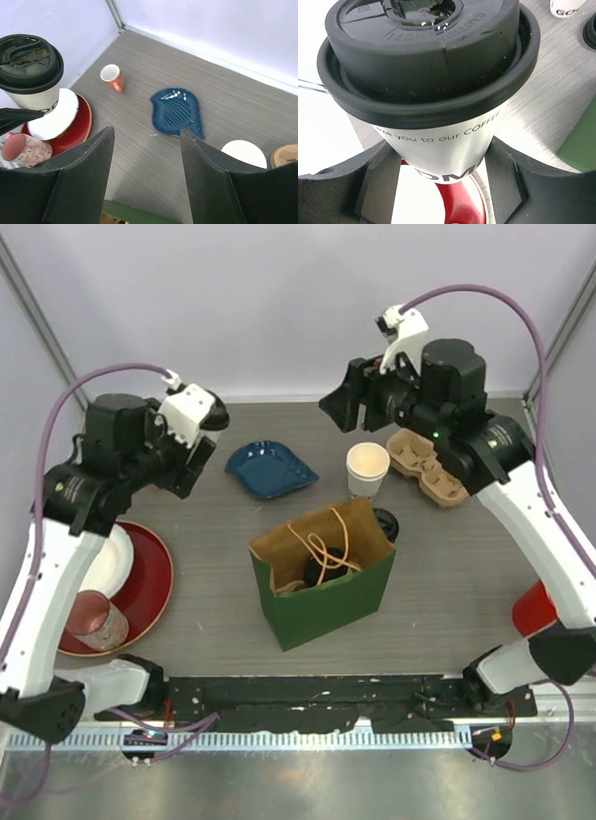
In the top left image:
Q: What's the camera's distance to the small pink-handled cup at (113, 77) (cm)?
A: 62.9 cm
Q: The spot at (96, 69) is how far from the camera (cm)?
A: 76.7 cm
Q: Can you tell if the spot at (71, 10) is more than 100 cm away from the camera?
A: nope
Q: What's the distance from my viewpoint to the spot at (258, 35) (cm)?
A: 49.3 cm
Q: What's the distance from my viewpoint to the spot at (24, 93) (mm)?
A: 223 mm
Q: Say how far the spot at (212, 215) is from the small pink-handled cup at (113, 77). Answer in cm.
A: 59.6 cm
